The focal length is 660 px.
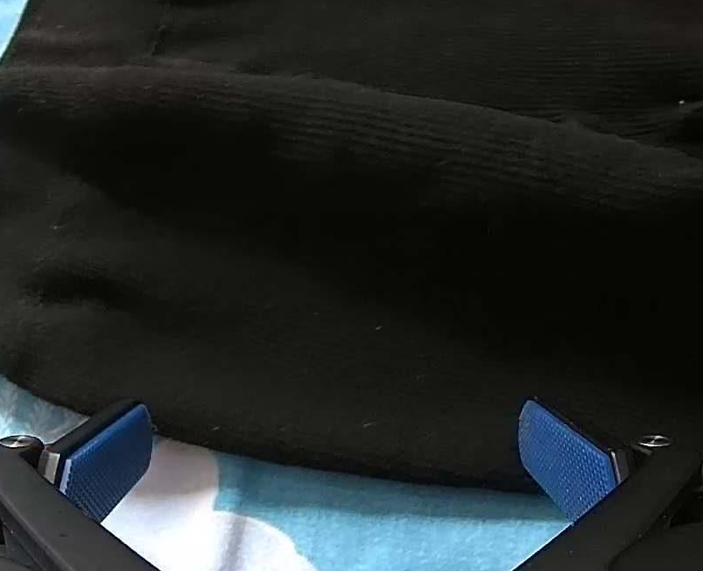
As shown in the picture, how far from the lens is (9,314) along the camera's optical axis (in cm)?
19.3

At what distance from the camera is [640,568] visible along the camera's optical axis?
6.3 cm

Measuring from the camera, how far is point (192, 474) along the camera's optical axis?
178mm

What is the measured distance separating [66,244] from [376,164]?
10.7 cm

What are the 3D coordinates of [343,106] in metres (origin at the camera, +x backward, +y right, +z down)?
(-0.172, -0.002, -0.049)

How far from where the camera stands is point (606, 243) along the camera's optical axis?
159 millimetres

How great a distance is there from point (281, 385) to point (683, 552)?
129mm

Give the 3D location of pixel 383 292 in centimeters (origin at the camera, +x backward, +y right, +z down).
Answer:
(-18.0, 0.9, 0.2)

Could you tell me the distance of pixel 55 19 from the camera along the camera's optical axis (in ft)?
0.77

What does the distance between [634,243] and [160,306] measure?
13.6 cm

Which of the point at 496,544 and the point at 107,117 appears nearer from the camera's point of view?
the point at 496,544

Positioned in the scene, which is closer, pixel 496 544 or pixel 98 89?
pixel 496 544

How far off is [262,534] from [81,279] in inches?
3.80

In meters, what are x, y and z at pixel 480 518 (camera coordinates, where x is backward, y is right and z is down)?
(-0.164, 0.034, 0.063)

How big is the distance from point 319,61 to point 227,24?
1.63 inches

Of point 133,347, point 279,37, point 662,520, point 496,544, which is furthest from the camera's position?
point 279,37

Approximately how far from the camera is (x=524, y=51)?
0.21m

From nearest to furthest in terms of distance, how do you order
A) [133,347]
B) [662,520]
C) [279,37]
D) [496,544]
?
[662,520] < [496,544] < [133,347] < [279,37]

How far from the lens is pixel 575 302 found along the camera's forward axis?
0.551 ft

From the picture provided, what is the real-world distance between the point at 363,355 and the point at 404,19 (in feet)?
0.39

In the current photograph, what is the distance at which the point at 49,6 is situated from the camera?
23.8 cm

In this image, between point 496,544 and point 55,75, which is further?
point 55,75

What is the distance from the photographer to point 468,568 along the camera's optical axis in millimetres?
160
